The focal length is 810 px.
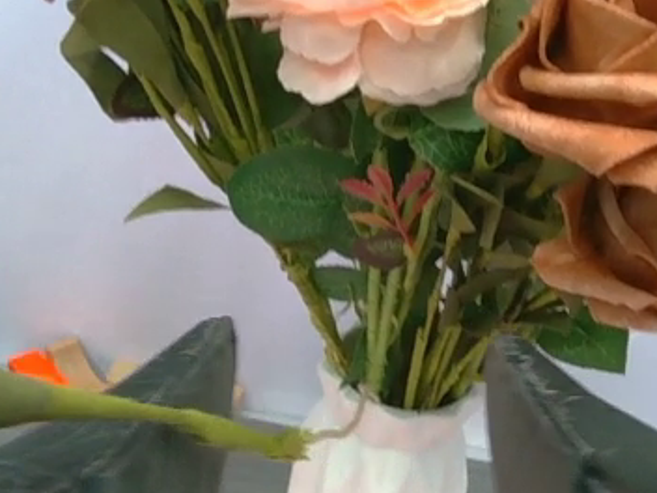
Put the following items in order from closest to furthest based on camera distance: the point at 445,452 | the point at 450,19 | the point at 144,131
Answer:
the point at 450,19
the point at 445,452
the point at 144,131

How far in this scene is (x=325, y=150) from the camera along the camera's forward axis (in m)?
0.213

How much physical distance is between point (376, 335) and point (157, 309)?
1.265 ft

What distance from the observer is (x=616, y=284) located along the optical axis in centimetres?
17.8

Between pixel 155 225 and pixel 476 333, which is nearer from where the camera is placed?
pixel 476 333

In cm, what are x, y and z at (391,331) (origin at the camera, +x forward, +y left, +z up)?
(28.7, -2.3, -3.0)

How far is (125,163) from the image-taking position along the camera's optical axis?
1.929ft

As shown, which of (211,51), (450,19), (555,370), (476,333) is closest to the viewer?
(555,370)

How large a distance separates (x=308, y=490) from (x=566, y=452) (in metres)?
0.269

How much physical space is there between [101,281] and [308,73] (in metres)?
0.488

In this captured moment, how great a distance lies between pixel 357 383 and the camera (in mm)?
312

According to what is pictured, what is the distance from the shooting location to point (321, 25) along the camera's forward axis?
0.574 feet

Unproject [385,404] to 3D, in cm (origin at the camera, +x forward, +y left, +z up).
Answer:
(31.1, -2.3, -6.1)

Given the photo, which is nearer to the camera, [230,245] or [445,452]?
[445,452]

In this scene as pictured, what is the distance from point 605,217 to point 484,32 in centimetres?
5.0

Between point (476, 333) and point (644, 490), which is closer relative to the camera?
point (644, 490)

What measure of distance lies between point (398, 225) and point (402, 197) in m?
0.011

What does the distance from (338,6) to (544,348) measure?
153 millimetres

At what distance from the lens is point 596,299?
18.4cm

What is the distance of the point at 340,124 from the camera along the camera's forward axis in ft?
0.675

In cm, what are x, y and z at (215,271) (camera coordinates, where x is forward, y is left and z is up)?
(62.2, 8.5, -1.9)

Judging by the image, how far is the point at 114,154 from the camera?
58.6 centimetres

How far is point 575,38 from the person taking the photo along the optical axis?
13.4cm
